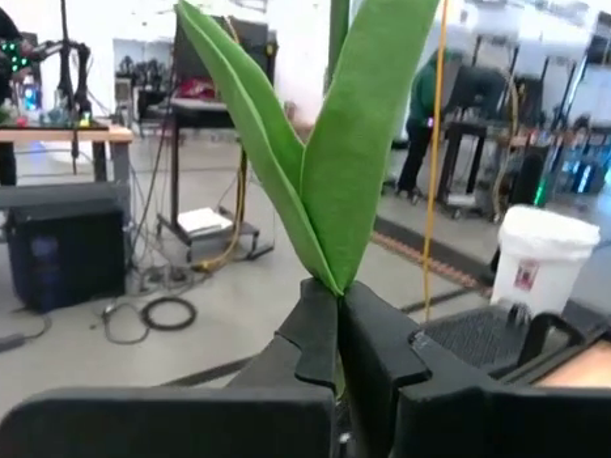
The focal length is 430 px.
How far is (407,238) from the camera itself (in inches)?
139.70

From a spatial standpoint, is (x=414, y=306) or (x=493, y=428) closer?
(x=493, y=428)

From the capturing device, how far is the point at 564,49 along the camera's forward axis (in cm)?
456.9

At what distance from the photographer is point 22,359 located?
5.637 ft

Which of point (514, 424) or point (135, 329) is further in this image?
point (135, 329)

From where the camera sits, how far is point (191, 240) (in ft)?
8.842

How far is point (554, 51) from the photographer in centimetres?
460.8

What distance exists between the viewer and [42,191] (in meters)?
2.021

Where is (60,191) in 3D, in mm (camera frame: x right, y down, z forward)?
(-1206, -183, 2054)

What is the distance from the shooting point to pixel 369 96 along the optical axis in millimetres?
92

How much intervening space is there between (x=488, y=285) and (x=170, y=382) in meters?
2.131

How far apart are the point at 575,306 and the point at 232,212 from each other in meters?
2.388

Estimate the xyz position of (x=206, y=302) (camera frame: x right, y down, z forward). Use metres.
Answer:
(-0.545, 0.404, 2.302)

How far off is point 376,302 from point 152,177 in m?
3.672

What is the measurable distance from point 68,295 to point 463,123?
3.601 meters

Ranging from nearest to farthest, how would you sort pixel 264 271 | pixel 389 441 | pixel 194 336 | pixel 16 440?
1. pixel 16 440
2. pixel 389 441
3. pixel 194 336
4. pixel 264 271

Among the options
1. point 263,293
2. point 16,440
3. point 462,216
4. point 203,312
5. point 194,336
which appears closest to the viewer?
point 16,440

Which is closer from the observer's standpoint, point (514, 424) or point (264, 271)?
point (514, 424)

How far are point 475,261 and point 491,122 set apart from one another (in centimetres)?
161.2

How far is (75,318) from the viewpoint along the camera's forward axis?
2.027 m

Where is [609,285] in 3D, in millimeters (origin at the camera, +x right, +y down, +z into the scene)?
(2131, 401, 2985)

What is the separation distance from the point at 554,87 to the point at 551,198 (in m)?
1.224

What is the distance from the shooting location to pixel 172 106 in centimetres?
253.2
